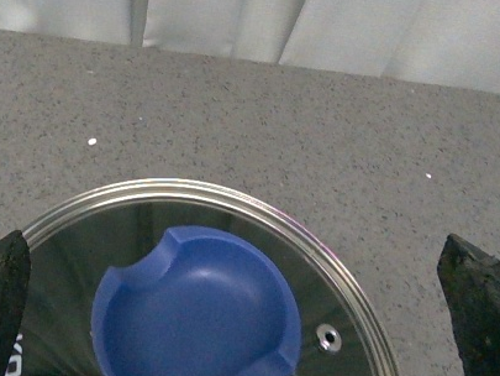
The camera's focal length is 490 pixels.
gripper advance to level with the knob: 0.020 m
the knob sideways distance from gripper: 0.005 m left
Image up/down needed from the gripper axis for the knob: down
